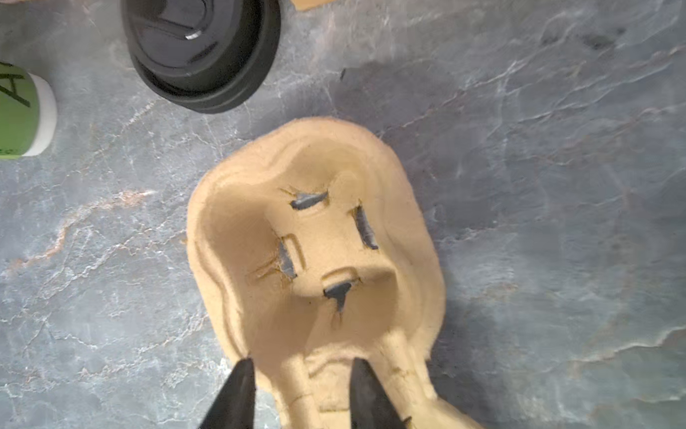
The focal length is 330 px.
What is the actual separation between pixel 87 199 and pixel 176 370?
133 mm

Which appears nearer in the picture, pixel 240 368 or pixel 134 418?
pixel 240 368

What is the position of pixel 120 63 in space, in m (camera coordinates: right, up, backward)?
(-0.156, 0.099, -0.210)

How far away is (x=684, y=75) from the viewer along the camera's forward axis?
14.5 centimetres

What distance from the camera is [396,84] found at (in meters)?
0.170

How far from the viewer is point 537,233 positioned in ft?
0.531

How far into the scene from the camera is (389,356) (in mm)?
145

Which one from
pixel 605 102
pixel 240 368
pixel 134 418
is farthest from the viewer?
pixel 134 418

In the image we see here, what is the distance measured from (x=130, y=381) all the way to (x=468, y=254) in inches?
9.29

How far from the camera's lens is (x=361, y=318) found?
0.159 metres

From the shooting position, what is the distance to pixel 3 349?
0.262 m

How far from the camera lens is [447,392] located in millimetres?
177

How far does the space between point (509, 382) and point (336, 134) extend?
133 mm

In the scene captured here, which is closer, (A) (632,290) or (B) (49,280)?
(A) (632,290)

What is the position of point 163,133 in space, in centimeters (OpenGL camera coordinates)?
(-11.9, 5.1, -20.6)

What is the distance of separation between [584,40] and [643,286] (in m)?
0.098

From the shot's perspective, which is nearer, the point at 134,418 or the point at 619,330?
the point at 619,330

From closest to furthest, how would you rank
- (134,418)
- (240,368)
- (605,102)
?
(240,368)
(605,102)
(134,418)

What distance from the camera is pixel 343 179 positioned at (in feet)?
0.574

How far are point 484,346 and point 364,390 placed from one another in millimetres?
107

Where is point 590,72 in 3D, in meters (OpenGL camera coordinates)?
(0.103, 0.057, -0.152)

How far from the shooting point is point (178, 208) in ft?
0.679

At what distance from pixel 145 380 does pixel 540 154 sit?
267mm
